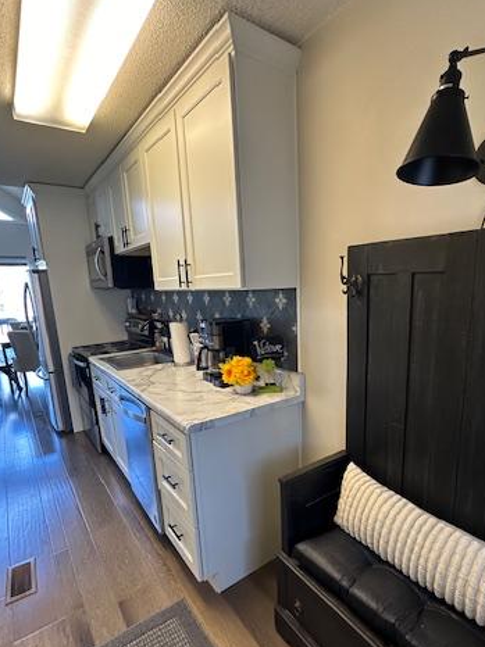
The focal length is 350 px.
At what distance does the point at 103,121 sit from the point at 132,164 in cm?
28

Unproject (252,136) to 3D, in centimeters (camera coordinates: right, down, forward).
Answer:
(5, -79, 163)

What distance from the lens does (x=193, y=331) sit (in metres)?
2.86

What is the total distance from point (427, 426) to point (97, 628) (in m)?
1.69

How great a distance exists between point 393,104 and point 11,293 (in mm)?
7929

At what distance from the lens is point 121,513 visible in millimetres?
2351

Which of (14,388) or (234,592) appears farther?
(14,388)

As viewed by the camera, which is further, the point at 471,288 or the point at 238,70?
the point at 238,70

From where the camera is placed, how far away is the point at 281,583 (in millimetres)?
1331

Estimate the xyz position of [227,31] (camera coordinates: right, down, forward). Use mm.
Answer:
(-46, -1115, 1516)

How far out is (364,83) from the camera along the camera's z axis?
145cm

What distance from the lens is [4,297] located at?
24.3 ft

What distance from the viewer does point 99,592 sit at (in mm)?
1701

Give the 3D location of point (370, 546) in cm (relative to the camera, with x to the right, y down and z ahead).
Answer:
(49, 85, 120)

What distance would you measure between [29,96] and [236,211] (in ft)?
3.96

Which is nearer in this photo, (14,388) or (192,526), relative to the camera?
(192,526)

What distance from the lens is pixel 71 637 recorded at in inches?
57.8

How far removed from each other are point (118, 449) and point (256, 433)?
4.64 feet

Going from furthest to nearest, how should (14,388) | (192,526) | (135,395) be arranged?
(14,388) → (135,395) → (192,526)

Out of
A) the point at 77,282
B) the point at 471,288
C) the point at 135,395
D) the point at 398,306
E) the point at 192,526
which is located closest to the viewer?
the point at 471,288

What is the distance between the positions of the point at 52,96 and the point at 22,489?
265 centimetres

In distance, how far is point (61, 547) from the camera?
81.2 inches

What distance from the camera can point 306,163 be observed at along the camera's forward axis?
68.4 inches
